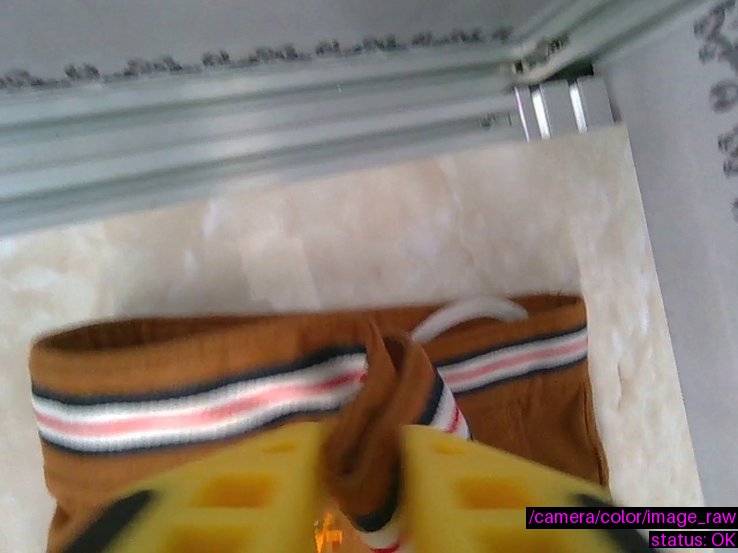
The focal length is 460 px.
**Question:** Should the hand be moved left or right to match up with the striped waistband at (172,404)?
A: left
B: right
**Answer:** A

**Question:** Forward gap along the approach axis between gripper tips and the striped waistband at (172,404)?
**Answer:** 3 cm

